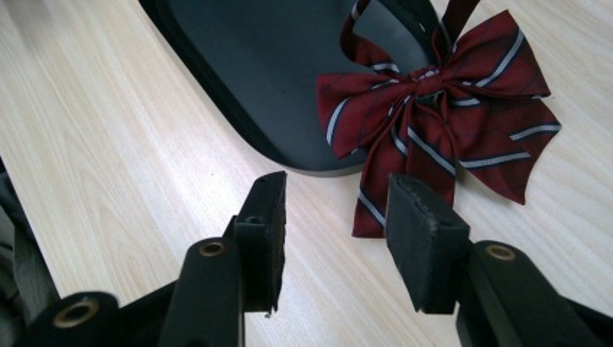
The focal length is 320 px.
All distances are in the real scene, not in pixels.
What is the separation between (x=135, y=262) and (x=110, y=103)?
0.144 metres

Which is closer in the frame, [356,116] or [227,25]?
[356,116]

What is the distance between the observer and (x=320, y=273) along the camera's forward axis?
0.219m

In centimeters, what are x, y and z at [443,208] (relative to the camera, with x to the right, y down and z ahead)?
(3.3, 0.9, 7.6)

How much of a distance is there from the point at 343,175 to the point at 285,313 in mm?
105

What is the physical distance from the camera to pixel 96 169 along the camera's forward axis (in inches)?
10.81

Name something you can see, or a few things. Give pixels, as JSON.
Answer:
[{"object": "bow tie", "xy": [441, 116]}]

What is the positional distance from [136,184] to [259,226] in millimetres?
232

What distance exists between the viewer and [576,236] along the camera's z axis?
19.0 cm

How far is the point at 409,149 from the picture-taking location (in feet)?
0.601

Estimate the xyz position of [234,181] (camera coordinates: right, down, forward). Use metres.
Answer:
(-0.055, 0.006, 0.244)

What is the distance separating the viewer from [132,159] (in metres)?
0.268

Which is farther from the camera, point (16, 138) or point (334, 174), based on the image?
point (16, 138)

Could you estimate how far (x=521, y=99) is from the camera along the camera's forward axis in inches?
7.23

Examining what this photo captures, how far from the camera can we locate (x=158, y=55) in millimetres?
280

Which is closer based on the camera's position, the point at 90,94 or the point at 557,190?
the point at 557,190

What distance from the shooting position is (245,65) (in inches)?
10.16

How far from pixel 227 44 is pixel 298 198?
146 millimetres
